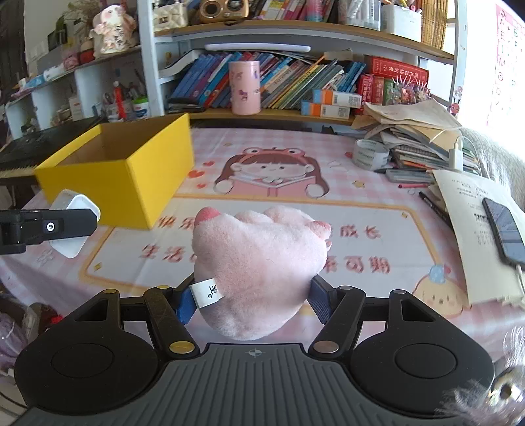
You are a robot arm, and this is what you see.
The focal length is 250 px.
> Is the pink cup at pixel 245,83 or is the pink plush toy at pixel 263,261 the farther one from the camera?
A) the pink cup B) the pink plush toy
A
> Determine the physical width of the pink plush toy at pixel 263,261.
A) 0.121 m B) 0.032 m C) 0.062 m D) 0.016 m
C
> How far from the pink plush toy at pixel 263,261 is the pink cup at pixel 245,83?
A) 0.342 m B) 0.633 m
B
